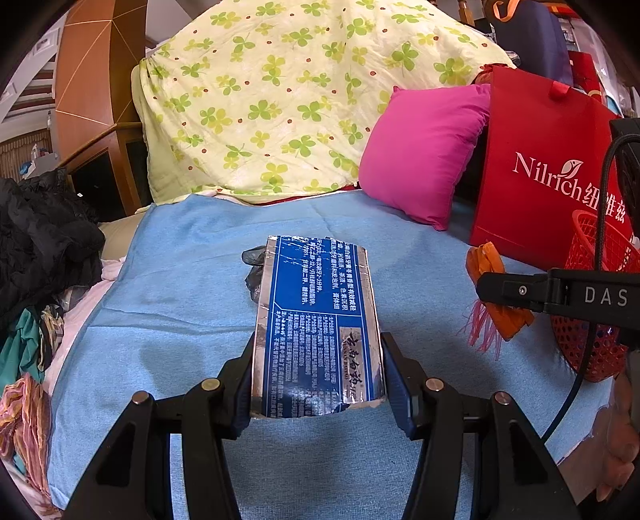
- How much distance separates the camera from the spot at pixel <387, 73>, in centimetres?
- It's about 57.6cm away.
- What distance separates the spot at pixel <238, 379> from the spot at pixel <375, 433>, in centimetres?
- ~15.0cm
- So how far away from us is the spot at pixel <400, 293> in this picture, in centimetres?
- Approximately 30.9cm.
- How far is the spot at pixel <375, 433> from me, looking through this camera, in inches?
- Estimated at 6.7in.
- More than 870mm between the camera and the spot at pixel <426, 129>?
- nope
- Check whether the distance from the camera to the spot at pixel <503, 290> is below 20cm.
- yep
